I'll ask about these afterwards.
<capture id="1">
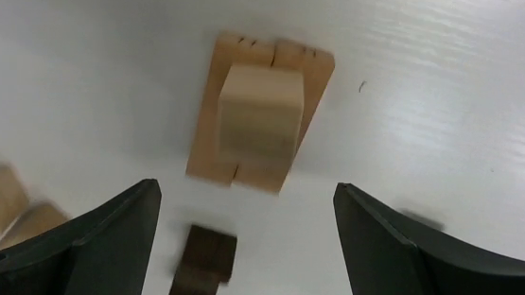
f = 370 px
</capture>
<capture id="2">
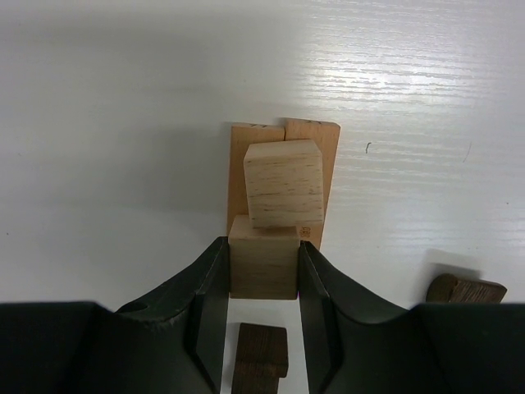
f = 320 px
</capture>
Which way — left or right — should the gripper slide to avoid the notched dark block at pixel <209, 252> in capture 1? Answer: right
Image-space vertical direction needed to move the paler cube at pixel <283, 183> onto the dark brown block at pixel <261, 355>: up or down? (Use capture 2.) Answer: down
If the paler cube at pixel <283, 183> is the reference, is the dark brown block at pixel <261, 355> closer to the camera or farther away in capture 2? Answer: farther
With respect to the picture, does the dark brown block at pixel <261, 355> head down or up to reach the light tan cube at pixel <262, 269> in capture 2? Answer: up
